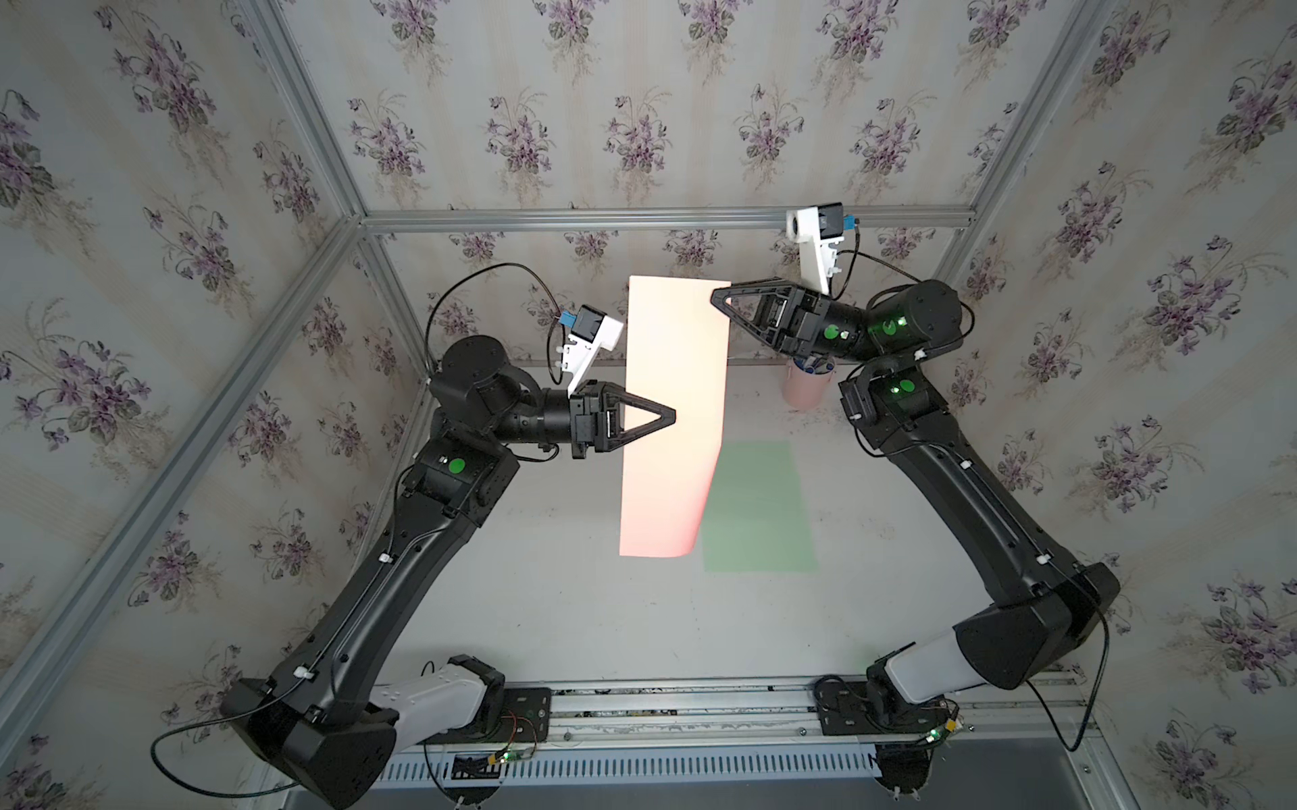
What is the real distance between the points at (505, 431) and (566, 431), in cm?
6.2
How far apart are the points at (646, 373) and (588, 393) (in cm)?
7.1
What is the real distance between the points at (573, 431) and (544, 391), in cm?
6.7
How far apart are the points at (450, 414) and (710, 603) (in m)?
0.60
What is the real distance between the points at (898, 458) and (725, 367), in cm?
19.9
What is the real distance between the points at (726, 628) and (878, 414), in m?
0.50
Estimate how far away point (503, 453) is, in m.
0.48
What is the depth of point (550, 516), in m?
0.96
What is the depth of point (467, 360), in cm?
44.1
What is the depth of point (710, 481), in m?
0.54
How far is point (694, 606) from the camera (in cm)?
85.6
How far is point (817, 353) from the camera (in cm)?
53.2
